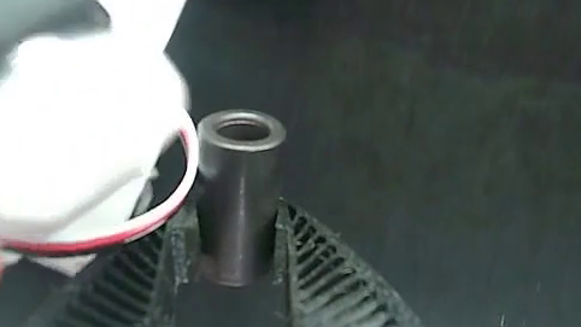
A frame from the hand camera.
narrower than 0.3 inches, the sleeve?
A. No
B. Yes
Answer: A
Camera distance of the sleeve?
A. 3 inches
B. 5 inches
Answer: B
